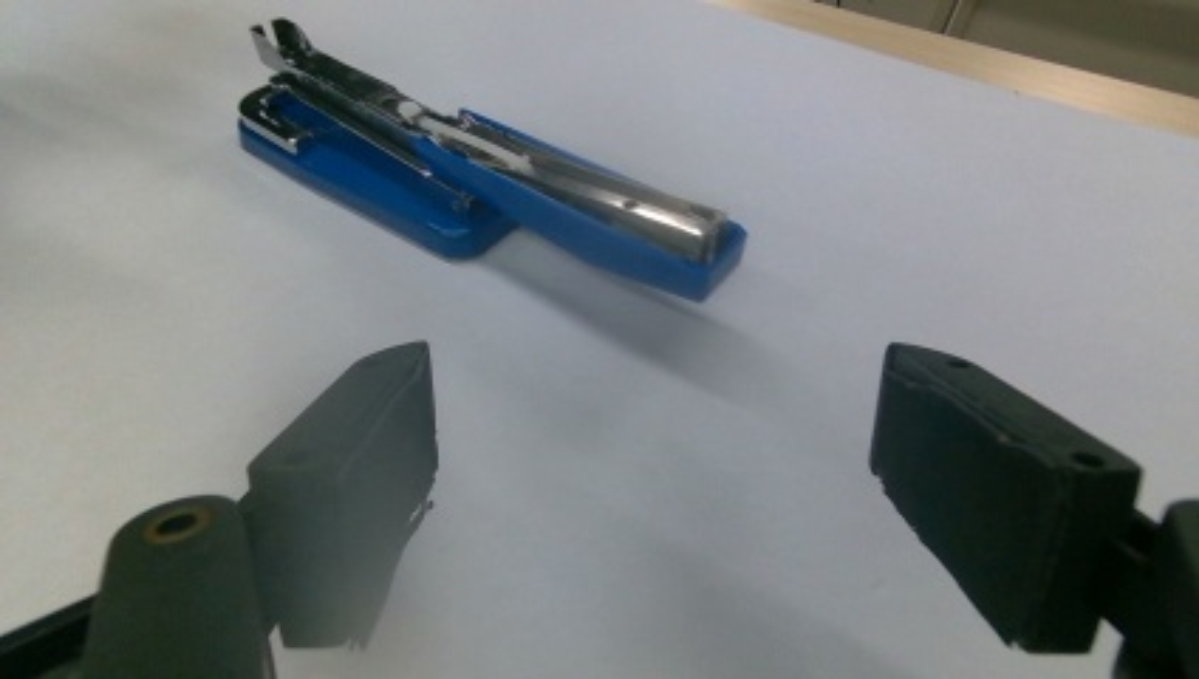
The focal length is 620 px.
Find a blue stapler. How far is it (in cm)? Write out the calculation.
Location: (456, 179)
Edges: (447, 255), (504, 125)
Apparent size = √((504 − 447)² + (255 − 125)²) = 142 px
Actual size ≈ 4.7 cm
Distance from the camera = focal length × actual size ÷ apparent size = 620 × 4.7 ÷ 142 = 20.5 cm
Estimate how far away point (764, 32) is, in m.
0.34
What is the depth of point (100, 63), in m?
0.30
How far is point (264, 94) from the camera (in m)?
0.25
